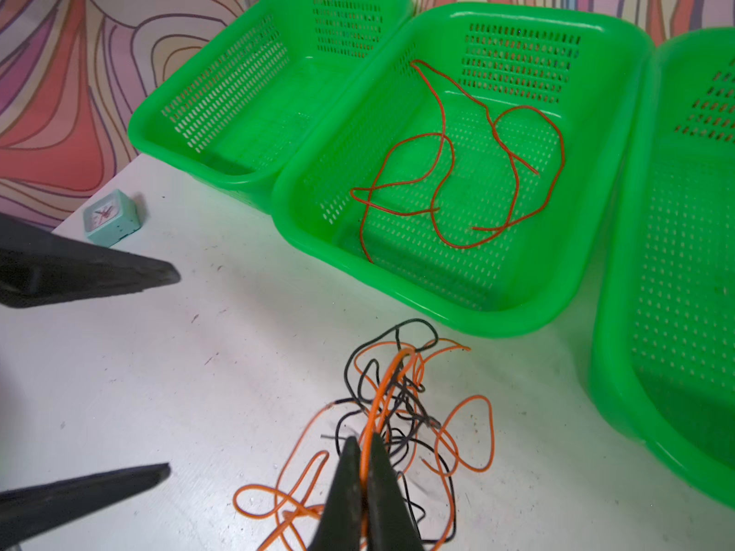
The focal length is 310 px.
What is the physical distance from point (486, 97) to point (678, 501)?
439 millimetres

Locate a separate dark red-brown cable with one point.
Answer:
[460, 171]

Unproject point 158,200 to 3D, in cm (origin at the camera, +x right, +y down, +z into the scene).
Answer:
(-31.8, -10.7, 45.9)

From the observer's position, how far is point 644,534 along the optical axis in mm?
223

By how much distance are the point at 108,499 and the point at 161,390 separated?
28.1 cm

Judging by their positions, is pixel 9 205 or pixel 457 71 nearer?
pixel 457 71

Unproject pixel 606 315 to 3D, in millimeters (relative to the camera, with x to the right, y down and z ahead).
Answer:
(142, 22, 188)

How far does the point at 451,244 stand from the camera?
0.338 meters

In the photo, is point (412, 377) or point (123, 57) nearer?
point (412, 377)

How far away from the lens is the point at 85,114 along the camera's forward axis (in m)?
0.492

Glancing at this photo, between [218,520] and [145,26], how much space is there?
2.240 feet

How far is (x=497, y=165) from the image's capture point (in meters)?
0.383

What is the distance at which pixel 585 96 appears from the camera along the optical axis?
365mm

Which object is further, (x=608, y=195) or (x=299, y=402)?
(x=299, y=402)

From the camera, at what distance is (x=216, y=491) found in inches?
10.73

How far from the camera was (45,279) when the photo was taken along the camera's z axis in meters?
0.120

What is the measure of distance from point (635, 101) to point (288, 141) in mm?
405

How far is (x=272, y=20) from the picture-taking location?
0.502 meters

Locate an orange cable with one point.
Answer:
[381, 396]
